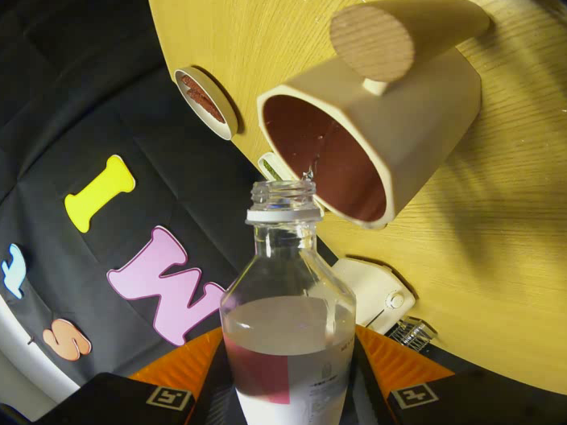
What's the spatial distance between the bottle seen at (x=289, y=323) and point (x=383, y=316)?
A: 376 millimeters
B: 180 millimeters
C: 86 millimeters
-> A
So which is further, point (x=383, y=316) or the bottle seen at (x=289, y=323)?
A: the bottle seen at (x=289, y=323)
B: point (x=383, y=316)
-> B
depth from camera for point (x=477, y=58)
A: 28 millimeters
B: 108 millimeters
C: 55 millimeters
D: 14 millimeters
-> B
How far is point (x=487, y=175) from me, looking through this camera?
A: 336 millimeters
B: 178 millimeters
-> B
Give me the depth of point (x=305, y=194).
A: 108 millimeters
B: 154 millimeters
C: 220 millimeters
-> A
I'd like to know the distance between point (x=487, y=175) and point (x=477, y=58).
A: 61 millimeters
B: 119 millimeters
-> B
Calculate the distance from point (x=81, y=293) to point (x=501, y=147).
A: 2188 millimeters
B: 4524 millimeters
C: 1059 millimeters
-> C
